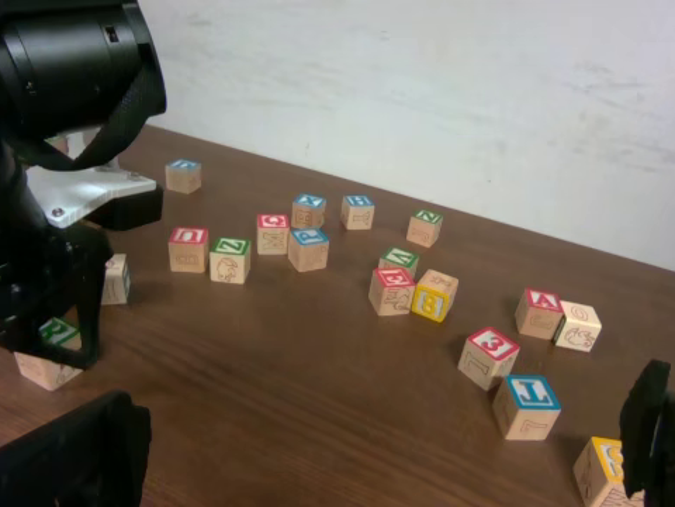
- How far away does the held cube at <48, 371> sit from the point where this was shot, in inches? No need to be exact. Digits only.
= 12
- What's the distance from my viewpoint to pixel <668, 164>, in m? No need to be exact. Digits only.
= 0.50
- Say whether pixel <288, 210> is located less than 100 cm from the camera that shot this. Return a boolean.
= true
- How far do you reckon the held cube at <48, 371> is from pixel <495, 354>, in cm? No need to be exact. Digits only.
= 30
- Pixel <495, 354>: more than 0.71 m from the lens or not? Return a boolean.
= false
